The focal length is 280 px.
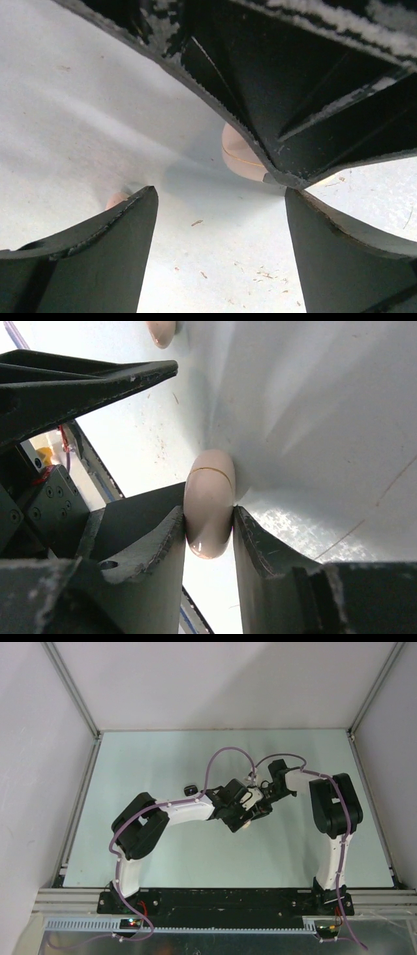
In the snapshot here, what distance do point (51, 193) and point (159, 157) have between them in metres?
0.073

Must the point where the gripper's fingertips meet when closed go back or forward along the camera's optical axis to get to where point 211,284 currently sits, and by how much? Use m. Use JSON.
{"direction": "forward", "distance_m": 0.029}

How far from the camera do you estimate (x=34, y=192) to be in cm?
17.3

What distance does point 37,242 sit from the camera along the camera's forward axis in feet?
0.270

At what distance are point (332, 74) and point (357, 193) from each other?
0.109 metres

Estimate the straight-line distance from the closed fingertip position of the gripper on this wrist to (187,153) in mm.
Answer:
27

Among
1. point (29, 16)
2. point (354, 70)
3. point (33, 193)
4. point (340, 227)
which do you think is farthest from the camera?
point (33, 193)

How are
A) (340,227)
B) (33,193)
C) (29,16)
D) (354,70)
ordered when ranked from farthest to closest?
1. (33,193)
2. (29,16)
3. (340,227)
4. (354,70)

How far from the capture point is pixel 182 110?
146 millimetres

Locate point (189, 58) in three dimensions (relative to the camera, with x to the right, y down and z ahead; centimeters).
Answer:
(-0.4, -2.1, 6.1)

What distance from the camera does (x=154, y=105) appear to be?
0.481ft

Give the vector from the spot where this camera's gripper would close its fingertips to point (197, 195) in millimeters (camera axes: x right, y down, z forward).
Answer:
(-13, 3, 11)

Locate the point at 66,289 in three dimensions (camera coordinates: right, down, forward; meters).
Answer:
(-0.034, 0.032, 0.069)

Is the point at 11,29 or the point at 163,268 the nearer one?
the point at 11,29

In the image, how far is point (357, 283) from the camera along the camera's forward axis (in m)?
0.068

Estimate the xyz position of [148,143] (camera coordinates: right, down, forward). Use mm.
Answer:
(-32, -7, 154)

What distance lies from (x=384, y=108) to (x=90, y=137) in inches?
5.57

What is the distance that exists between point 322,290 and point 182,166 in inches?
3.59

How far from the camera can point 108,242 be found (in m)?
0.093

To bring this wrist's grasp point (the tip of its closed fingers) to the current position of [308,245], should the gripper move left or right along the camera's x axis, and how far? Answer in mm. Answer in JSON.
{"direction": "right", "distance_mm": 32}

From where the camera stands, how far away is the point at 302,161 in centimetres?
9.3

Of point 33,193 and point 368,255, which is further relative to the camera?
point 33,193

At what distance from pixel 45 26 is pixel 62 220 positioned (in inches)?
4.32

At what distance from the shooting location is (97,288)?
0.085 m

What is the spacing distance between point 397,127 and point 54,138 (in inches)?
6.41

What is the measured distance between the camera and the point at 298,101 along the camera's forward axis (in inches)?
2.77

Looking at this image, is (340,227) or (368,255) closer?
(368,255)
